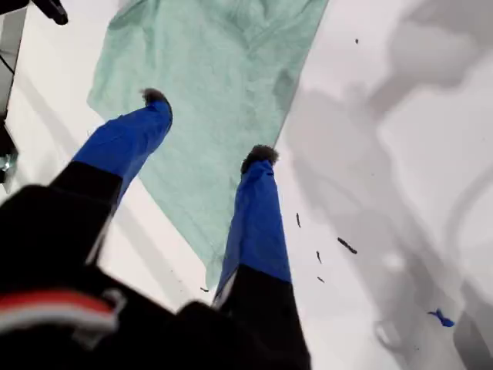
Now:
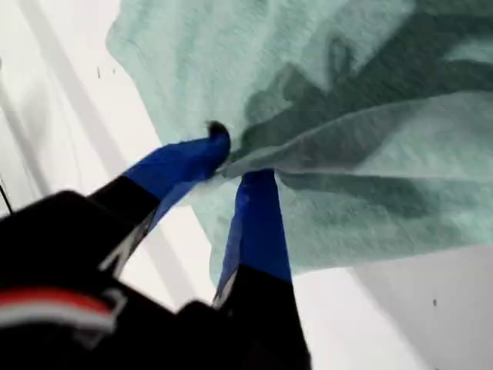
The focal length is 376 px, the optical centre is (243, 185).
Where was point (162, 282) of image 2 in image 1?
[129, 239]
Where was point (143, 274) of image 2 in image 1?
[116, 243]
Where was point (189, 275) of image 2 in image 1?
[145, 220]
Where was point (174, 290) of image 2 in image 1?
[136, 240]
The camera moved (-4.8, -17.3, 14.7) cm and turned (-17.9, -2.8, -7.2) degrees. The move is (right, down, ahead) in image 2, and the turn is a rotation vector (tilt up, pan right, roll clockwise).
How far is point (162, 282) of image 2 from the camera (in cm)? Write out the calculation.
Match in image 1: (129, 239)
Lens distortion: small
Without the rotation = (129, 239) rotated by (17.9, 2.8, 7.2) degrees = (149, 107)
Disparity in y = 107 - 282 = -175 px
Pixels from centre = 107 - 185 = -78 px
Depth = (focal length * move down - pixels from centre * move ahead) / disparity = (376 * (-17.3) - (-78) * 14.7) / (-175) = (-6504.8 - (-1146.6)) / (-175) = -5358.2 / (-175) = 30.6 cm
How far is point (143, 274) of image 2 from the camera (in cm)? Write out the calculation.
Match in image 1: (116, 243)
Lens distortion: small
Without the rotation = (116, 243) rotated by (17.9, 2.8, 7.2) degrees = (137, 110)
Disparity in y = 110 - 274 = -164 px
Pixels from centre = 110 - 185 = -75 px
Depth = (focal length * move down - pixels from centre * move ahead) / disparity = (376 * (-17.3) - (-75) * 14.7) / (-164) = (-6504.8 - (-1102.5)) / (-164) = -5402.3 / (-164) = 32.9 cm
